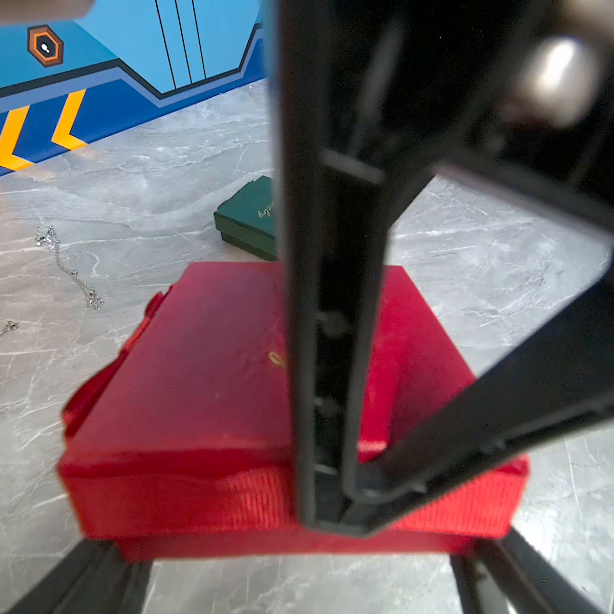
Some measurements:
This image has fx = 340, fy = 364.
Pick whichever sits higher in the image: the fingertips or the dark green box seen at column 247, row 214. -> The dark green box seen at column 247, row 214
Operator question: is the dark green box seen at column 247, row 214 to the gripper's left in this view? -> Yes
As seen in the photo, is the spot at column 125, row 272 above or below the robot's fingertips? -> Above
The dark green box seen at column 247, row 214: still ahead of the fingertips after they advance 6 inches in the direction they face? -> Yes
